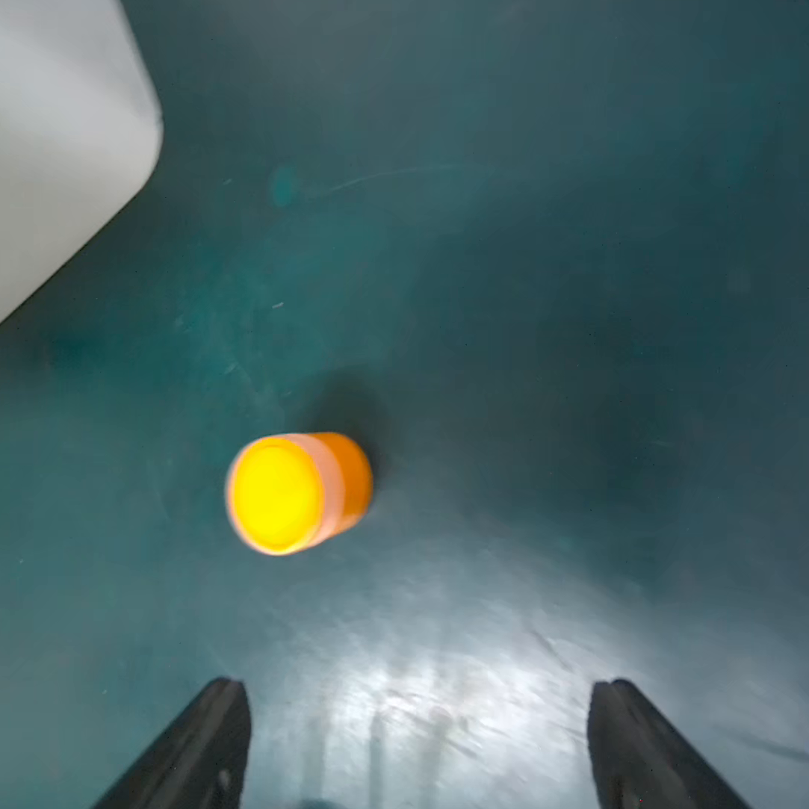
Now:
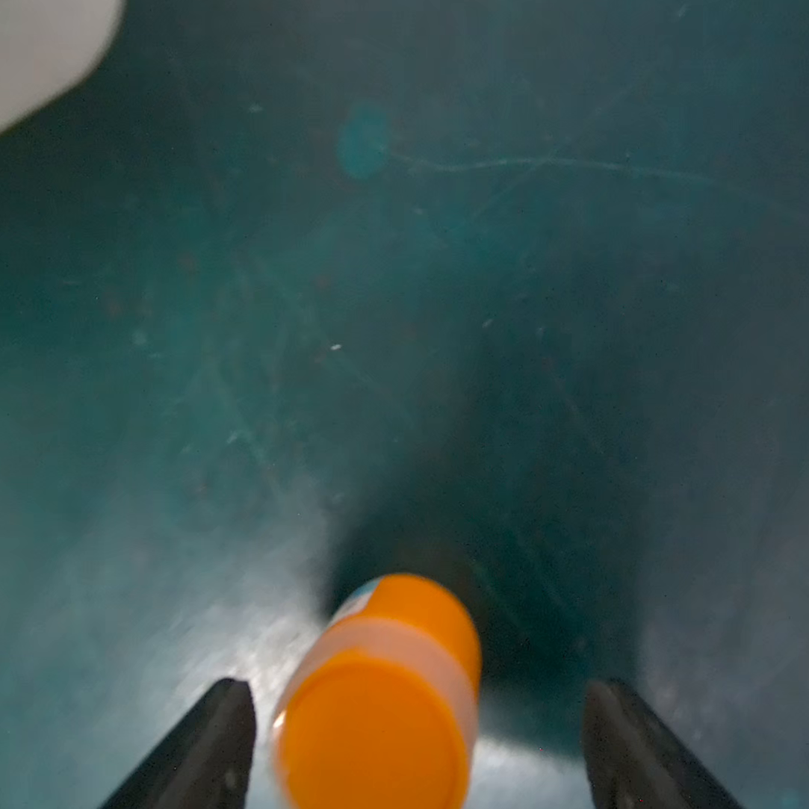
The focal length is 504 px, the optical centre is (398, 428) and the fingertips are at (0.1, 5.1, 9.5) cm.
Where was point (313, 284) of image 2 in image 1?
[264, 272]
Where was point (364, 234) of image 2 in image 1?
[287, 238]
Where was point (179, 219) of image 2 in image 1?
[192, 251]
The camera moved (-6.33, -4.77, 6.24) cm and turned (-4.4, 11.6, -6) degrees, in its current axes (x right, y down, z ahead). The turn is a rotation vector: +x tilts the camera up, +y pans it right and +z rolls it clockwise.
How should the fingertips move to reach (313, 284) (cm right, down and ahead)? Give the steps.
In image 1: (264, 272)
Lens distortion: small
With the camera's turn undone = (264, 272) rotated by (4.4, -11.6, 6) degrees = (163, 194)
Parallax in x = 163 - 313 = -150 px
Pixels from centre = 163 - 398 = -235 px
Depth = (focal length * move right - pixels from centre * move ahead) / parallax = (504 * (-6.33) - (-235) * 6.24) / (-150) = (-3190.32 - (-1466.4)) / (-150) = -1723.92 / (-150) = 11.5 cm
Right of the camera: about -2.0 cm
Down from the camera: about -3.1 cm
From the fingertips = (right, down, depth) - fingertips = (-2.0, -3.1, 11.5) - (0.1, 5.1, 9.5) = (-2.1, -8.2, 2.0) cm
Between the fingers? no
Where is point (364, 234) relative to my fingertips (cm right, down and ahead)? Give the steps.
In image 1: (287, 238)
Lens distortion: small
With the camera's turn undone = (287, 238) rotated by (4.4, -11.6, 6) degrees = (193, 160)
Parallax in x = 193 - 364 = -171 px
Pixels from centre = 193 - 398 = -205 px
Depth = (focal length * move right - pixels from centre * move ahead) / parallax = (504 * (-6.33) - (-205) * 6.24) / (-171) = (-3190.32 - (-1279.2)) / (-171) = -1911.12 / (-171) = 11.2 cm
Right of the camera: about -0.8 cm
Down from the camera: about -4.0 cm
From the fingertips = (right, down, depth) - fingertips = (-0.8, -4.0, 11.2) - (0.1, 5.1, 9.5) = (-0.9, -9.1, 1.7) cm
Between the fingers? no
